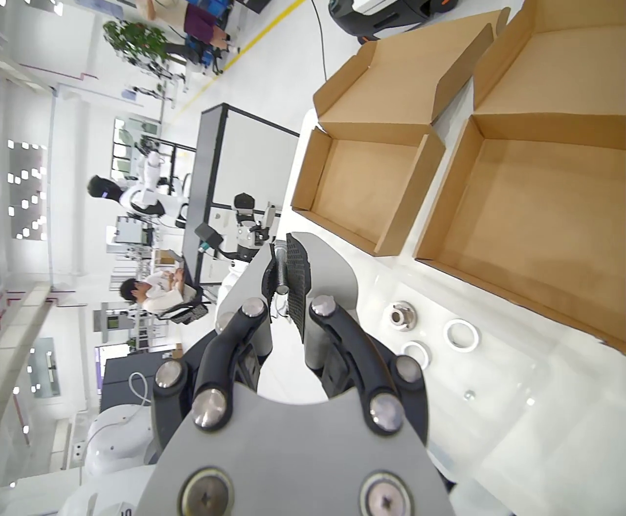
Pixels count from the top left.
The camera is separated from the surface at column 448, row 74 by 32.1 cm.
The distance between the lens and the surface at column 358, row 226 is 53.7 cm.
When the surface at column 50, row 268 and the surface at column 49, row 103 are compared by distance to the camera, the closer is the surface at column 49, row 103.
